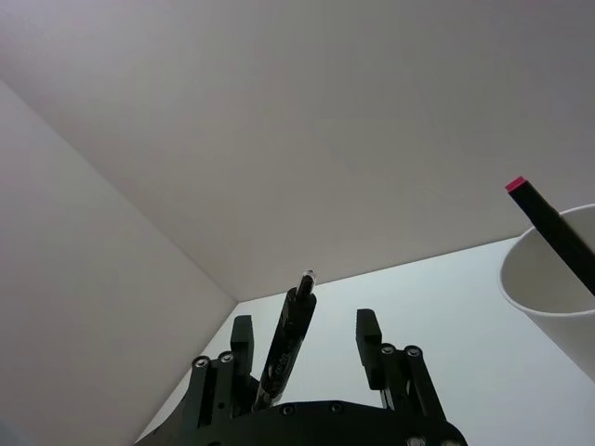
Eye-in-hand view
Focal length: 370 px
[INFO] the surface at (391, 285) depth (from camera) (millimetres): 527
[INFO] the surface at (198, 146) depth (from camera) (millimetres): 583
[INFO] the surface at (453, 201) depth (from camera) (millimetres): 432
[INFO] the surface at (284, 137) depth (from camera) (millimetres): 485
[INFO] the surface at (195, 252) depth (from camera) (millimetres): 870
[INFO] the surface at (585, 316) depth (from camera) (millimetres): 177
